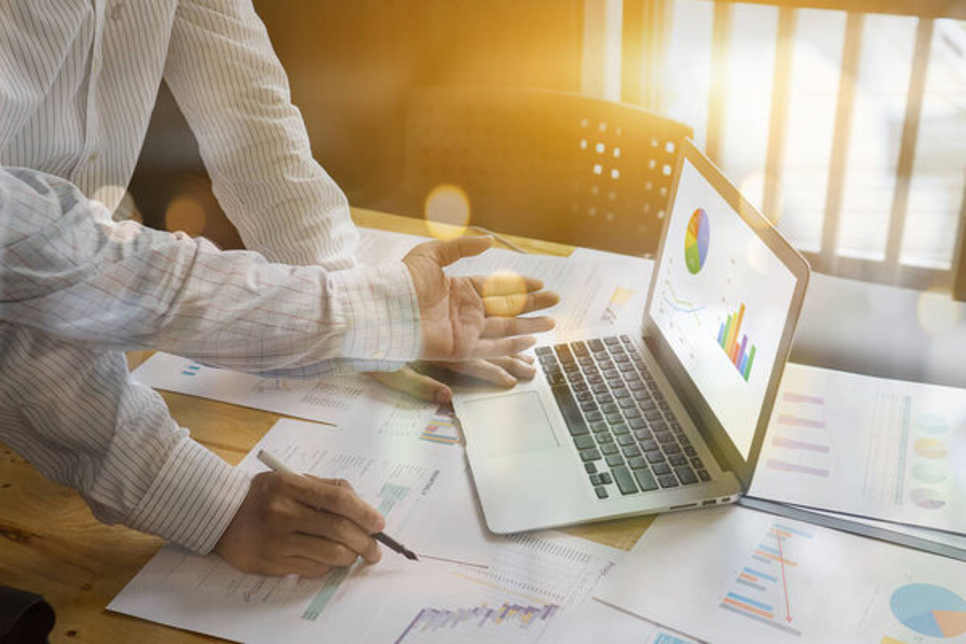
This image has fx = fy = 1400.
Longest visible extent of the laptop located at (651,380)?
0.302 meters

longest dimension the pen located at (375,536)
0.141 meters

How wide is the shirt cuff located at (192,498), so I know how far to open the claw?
0.076 meters

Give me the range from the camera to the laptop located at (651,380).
1.118 meters

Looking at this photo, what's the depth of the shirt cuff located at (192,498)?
0.980 meters

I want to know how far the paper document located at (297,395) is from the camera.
1.153 meters

